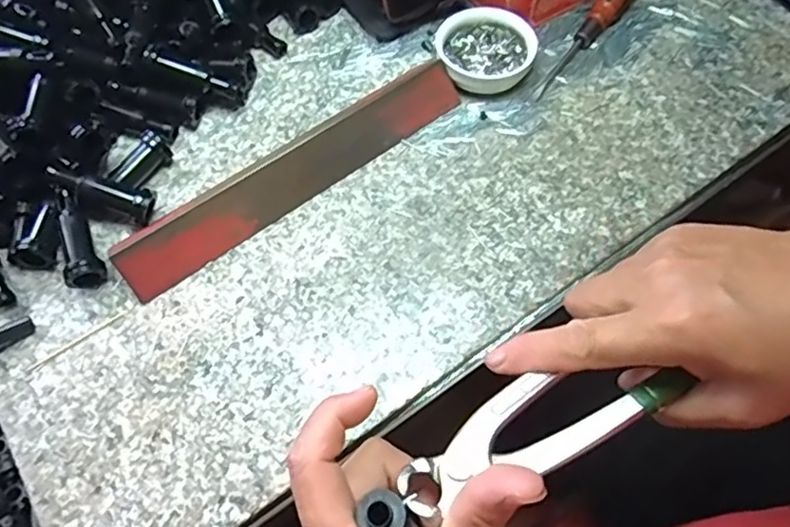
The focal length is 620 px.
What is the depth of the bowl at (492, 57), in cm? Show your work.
Edge pixels: (433, 46), (538, 46)
Physical size ≈ 7.9 cm
Size in pixels = 538 − 433 = 105 px
Depth = focal length × physical size / size in pixels = 620 × 7.9 / 105 = 46.6 cm
